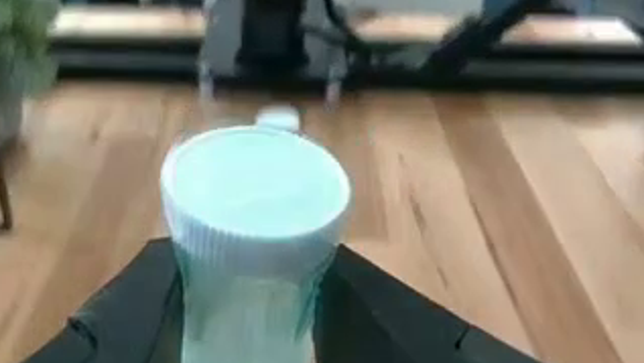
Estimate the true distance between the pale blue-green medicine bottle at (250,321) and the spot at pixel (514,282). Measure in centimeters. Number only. 31.8
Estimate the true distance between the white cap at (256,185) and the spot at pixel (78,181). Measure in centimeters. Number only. 37.8
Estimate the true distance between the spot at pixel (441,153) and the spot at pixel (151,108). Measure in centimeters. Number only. 23.1
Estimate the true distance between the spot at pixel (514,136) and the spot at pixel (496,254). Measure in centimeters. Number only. 14.8
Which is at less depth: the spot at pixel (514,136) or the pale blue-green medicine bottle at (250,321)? pale blue-green medicine bottle at (250,321)
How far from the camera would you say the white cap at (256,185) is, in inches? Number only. 3.7
